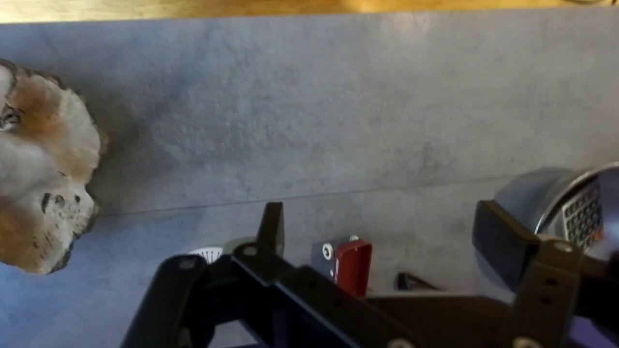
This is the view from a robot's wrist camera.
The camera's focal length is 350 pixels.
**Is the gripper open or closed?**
The gripper is open, with its two fingers spread apart.

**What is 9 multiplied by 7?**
9 multiplied by 7 is 63.

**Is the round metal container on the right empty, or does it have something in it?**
It has something in it.

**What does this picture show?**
A black gripper is over a grey surface with a rough brown and cream shell-like or stone-like object on the left, a small red and dark object near the bottom, and a metal bowl on the right.

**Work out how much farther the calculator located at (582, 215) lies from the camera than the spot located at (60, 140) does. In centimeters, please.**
Along the viewing axis, the calculator located at (582, 215) lies beyond the spot located at (60, 140) by 10.3 centimetres.

